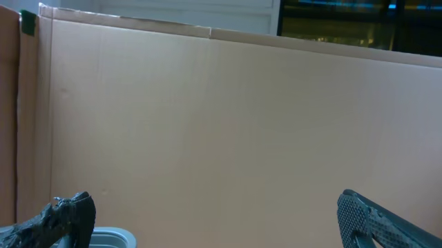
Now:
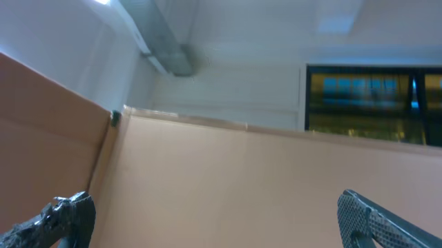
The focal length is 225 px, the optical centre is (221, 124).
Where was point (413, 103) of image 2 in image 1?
[390, 5]
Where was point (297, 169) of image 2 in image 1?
[268, 83]
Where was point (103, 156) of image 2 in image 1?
[25, 75]
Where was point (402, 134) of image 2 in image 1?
[370, 41]
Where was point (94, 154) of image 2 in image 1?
[10, 74]
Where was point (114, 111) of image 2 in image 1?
[25, 13]
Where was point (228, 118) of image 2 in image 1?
[193, 23]
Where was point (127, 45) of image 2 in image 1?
out of view
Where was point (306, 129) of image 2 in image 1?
[279, 35]
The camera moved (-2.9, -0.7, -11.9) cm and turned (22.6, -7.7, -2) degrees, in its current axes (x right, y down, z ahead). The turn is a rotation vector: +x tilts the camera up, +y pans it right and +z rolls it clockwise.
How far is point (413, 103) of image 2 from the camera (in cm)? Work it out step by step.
Match in image 1: (390, 5)
Lens distortion: small
With the camera's turn undone = (390, 5) rotated by (-22.6, 7.7, 2) degrees = (421, 102)
Shift in x = 421 − 413 = 8 px, too small to triangulate
Estimated depth ≈ 222.3 cm
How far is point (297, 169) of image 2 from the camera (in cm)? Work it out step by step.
Match in image 1: (268, 83)
Lens distortion: small
With the camera's turn undone = (268, 83) rotated by (-22.6, 7.7, 2) degrees = (301, 176)
Shift in y = 176 − 169 = 7 px, too small to triangulate
Estimated depth ≈ 77.7 cm
